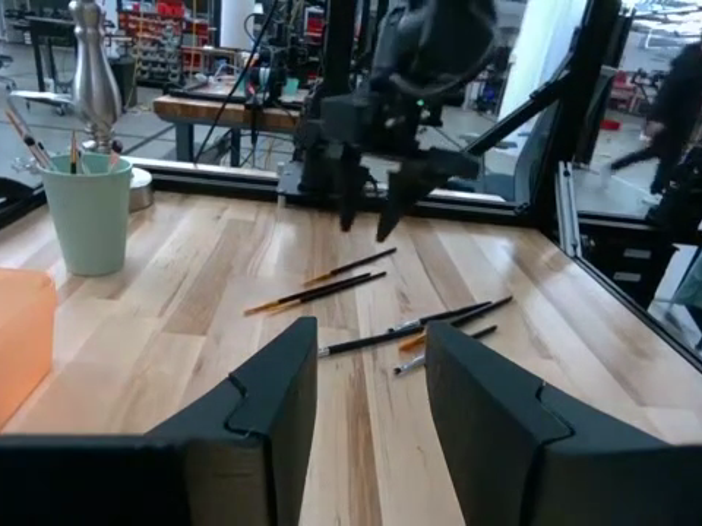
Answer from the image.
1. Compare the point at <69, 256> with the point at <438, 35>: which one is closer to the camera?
point at <438, 35>
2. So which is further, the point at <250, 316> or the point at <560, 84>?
point at <560, 84>
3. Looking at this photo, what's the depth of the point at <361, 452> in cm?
30.9
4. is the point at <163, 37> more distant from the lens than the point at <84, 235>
yes
